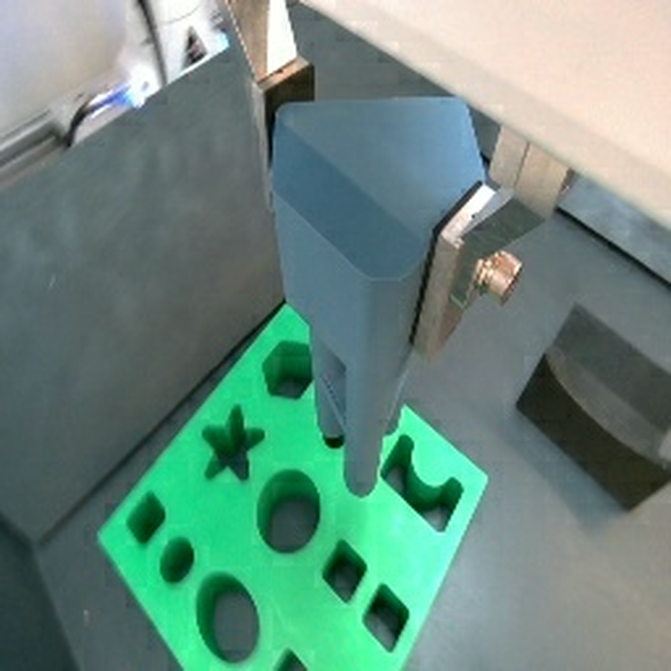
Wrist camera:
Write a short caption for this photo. Gripper holding a blue-grey part above a shape board
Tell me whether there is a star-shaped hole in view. Yes, there is a star-shaped hole.
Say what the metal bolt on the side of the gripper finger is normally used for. Fastening parts together
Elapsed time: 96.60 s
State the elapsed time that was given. The elapsed time given is 96.60 s.
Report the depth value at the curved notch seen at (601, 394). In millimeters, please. 419
